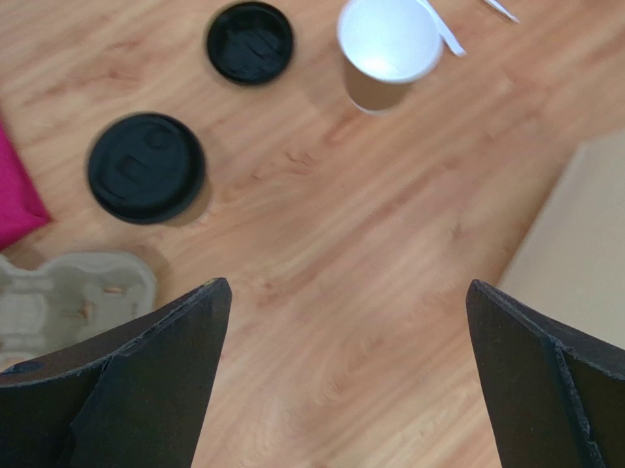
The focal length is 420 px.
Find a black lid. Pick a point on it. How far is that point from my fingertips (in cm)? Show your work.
Where the fingertips would meet: pixel (348, 292), depth ≈ 14.9 cm
Black lid: pixel (146, 168), depth ≈ 31.2 cm
Ahead = object depth - fingertip depth = 31.2 - 14.9 = 16.3 cm
Right of the fingertips ≈ -15.1 cm
Down from the fingertips ≈ -7.1 cm
Straight-line distance = √(ahead² + right² + down²) = √(16.3² + (-15.1)² + (-7.1)²) = 23.3 cm
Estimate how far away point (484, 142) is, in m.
0.452
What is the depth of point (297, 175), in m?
0.428
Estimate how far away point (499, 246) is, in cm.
43.4
